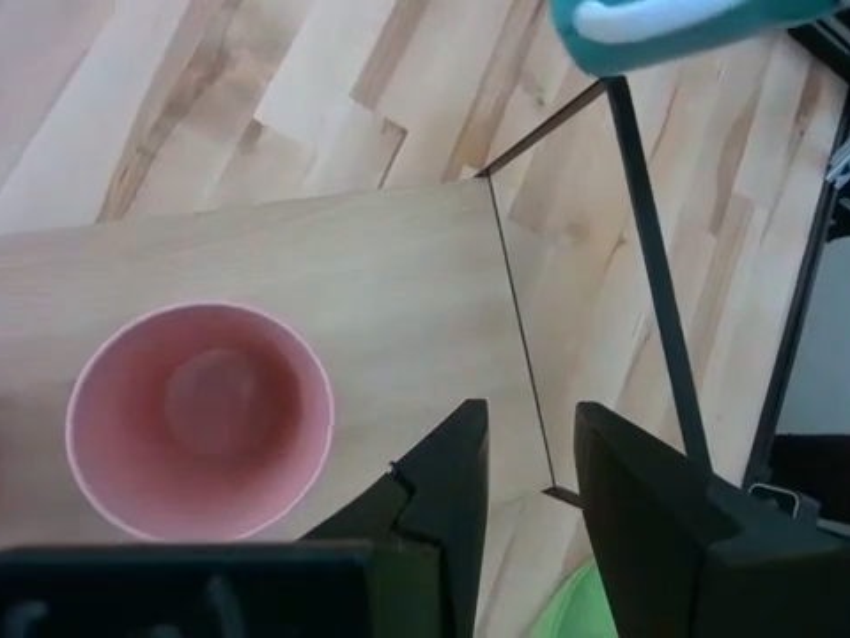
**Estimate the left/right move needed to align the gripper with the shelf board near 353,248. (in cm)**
Left 8.3 cm

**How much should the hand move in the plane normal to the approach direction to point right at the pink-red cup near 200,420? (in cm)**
Left 15.1 cm / down 8.8 cm

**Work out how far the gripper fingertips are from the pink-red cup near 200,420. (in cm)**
Approximately 23.4 cm

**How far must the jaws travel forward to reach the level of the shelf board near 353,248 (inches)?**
Approximately 8.7 in

